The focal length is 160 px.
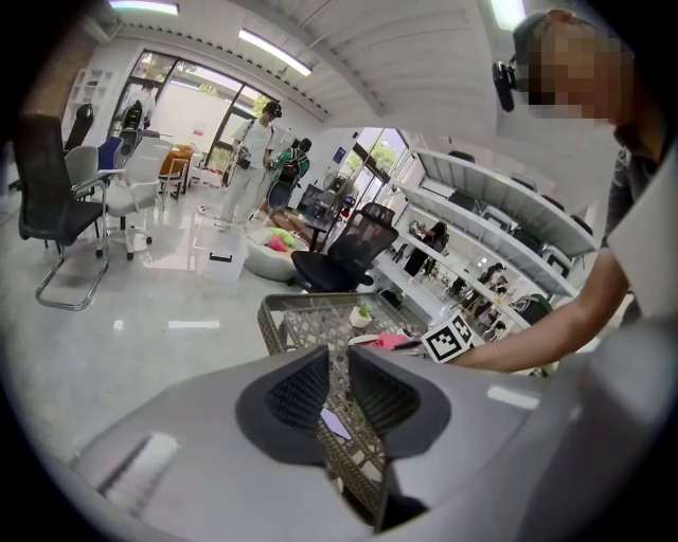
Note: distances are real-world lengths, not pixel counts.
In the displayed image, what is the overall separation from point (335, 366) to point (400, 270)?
1.69 meters

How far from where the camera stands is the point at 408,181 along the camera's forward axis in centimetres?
623.3

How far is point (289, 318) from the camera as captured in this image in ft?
1.35

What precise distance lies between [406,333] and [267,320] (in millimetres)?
468

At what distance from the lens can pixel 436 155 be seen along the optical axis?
1186 mm

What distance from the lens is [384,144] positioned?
5.08 meters

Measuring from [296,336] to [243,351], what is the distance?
76.7 centimetres

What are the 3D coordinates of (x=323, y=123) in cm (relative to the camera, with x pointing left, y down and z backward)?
(46.8, -382.5, -330.1)

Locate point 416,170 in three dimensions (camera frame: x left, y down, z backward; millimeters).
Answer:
(-3300, -4330, -5991)

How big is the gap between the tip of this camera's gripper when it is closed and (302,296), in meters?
0.42

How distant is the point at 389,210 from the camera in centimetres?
137.8

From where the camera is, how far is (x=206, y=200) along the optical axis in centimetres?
221.0

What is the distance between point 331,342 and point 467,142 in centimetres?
277.8

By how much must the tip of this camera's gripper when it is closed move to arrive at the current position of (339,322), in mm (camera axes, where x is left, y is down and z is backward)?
(15, 122, -402)

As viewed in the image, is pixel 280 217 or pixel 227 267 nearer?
pixel 227 267

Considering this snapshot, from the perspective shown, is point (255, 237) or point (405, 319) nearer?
point (405, 319)

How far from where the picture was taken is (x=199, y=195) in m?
2.24

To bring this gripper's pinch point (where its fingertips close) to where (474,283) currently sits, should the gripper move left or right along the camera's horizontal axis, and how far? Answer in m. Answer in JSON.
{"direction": "right", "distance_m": 0.997}

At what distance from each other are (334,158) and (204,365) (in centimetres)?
518.4

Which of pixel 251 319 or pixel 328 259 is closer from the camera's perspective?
pixel 251 319

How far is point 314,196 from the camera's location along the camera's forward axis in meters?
4.23

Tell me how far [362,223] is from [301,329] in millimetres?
1267

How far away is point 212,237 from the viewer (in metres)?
1.17

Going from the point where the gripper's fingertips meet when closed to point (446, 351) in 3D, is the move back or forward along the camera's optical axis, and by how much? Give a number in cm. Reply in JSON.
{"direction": "forward", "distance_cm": 13.6}

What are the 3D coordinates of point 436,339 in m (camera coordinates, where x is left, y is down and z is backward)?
(-0.180, 0.133, -0.262)

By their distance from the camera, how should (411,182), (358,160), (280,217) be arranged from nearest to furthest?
(280,217), (358,160), (411,182)

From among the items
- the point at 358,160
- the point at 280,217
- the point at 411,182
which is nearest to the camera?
the point at 280,217
